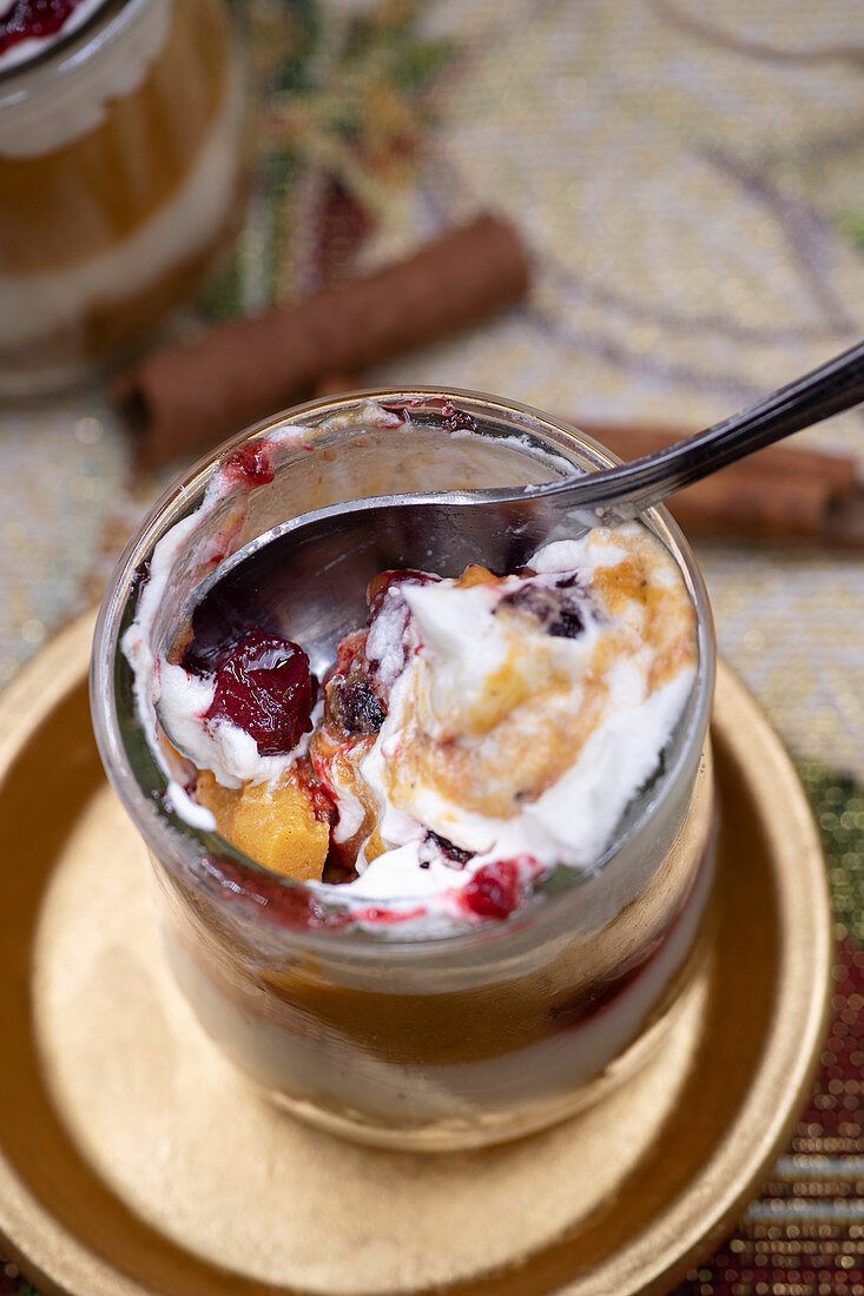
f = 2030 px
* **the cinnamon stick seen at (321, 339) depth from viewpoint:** 14.5 inches
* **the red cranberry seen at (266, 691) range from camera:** 9.9 inches
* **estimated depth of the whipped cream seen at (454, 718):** 9.2 inches
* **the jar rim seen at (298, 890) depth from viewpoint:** 8.7 inches
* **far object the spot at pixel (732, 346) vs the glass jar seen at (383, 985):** the spot at pixel (732, 346)
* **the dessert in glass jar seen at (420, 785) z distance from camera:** 9.3 inches
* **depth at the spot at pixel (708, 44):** 15.9 inches
